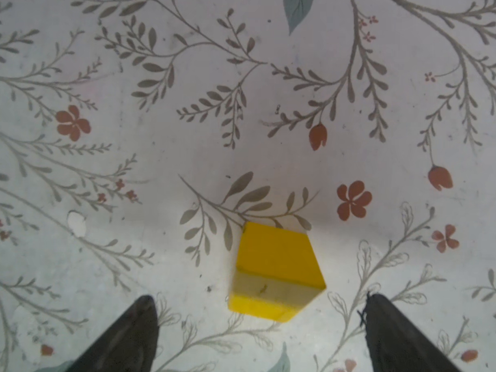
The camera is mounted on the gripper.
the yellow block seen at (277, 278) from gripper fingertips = 0.7 inches
